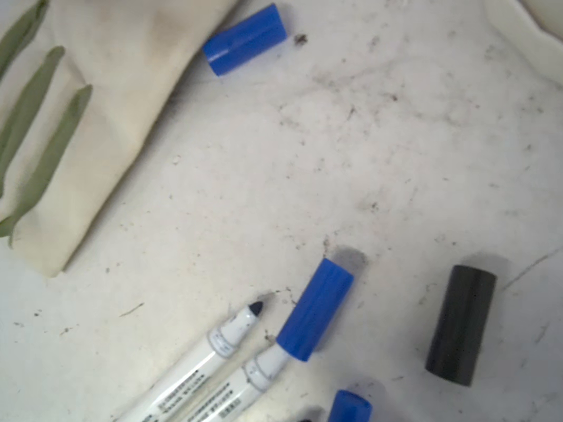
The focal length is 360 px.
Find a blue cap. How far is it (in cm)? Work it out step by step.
Position in the image: (308, 321)
Edge pixels: (289, 353), (340, 267)
Apparent size = √((340 − 289)² + (353 − 267)²) = 100 px
Real size ≈ 3.4 cm
Depth = focal length × real size ÷ apparent size = 360 × 3.4 ÷ 100 = 12.2 cm
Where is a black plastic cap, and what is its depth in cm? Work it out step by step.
Position in the image: (455, 345)
Edge pixels: (447, 379), (474, 267)
Apparent size = √((474 − 447)² + (379 − 267)²) = 115 px
Real size ≈ 3.4 cm
Depth = focal length × real size ÷ apparent size = 360 × 3.4 ÷ 115 = 10.6 cm
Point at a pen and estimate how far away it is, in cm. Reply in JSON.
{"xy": [202, 361], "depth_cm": 13.4}
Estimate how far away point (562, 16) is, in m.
0.10
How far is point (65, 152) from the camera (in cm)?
16.2
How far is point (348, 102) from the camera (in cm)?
14.0
